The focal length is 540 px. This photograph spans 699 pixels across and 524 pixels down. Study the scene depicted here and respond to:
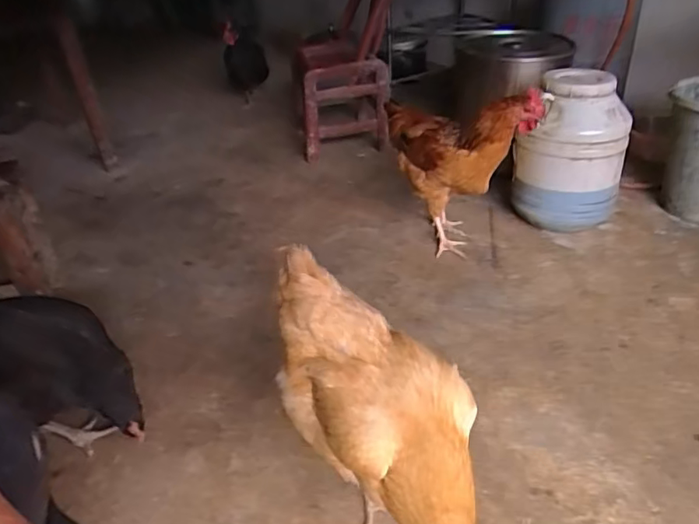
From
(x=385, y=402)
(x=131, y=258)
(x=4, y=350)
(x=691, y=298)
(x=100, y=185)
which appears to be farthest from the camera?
(x=100, y=185)

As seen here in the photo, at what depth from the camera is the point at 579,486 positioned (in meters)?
0.748

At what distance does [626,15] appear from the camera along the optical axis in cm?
154.4

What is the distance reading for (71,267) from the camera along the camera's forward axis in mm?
1350

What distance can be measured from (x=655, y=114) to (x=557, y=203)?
0.778m

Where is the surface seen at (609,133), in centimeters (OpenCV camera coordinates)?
(57.2, -28.3, 115.2)

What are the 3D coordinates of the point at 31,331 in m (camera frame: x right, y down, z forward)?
(-0.436, 0.095, 0.786)

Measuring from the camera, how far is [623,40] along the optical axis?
156.7 cm

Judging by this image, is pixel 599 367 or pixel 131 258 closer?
pixel 599 367

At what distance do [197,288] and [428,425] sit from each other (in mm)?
791

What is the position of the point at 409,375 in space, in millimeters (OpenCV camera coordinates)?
(67, 124, 600)

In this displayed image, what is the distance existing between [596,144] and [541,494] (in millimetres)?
757

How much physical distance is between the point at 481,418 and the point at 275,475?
328 millimetres

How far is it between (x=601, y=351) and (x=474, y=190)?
1.337 feet

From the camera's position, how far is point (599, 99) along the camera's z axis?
1149 mm

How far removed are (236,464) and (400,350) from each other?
14.78 inches

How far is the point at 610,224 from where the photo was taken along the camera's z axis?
1311 millimetres

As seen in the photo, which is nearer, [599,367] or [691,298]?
[599,367]

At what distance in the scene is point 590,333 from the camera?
39.32 inches

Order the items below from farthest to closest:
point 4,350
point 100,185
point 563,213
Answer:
point 100,185 > point 563,213 > point 4,350

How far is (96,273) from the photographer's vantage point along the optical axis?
52.67 inches

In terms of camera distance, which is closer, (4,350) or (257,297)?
(4,350)

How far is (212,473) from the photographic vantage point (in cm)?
82.8
